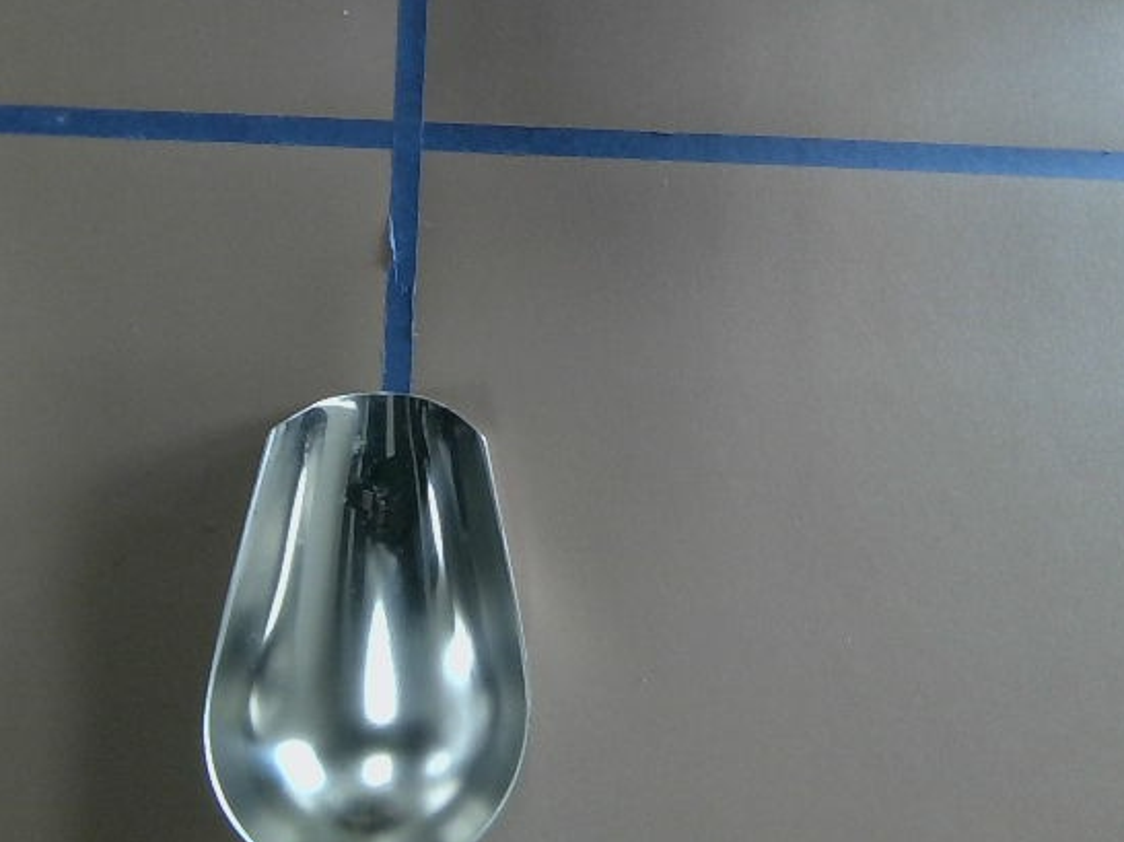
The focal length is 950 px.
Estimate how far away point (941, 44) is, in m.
0.336
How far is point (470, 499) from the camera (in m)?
0.320
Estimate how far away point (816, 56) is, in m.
0.334
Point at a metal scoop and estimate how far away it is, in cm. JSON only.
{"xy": [367, 703], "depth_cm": 30.3}
